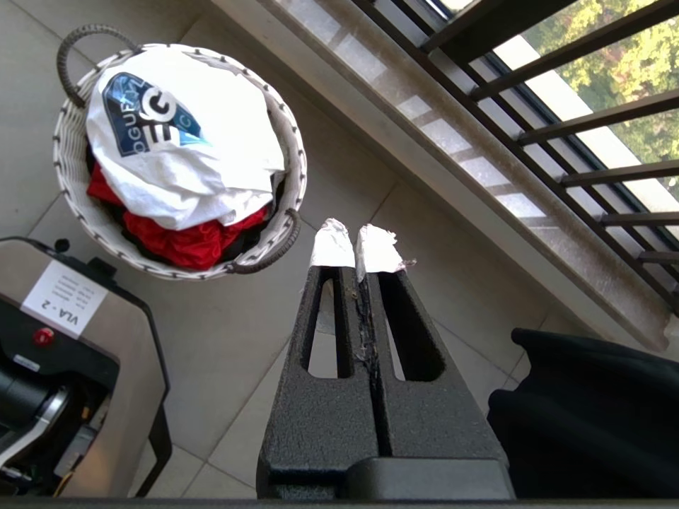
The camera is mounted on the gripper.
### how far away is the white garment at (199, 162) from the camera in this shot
683 millimetres

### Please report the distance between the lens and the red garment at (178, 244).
756 millimetres

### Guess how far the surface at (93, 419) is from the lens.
943 millimetres

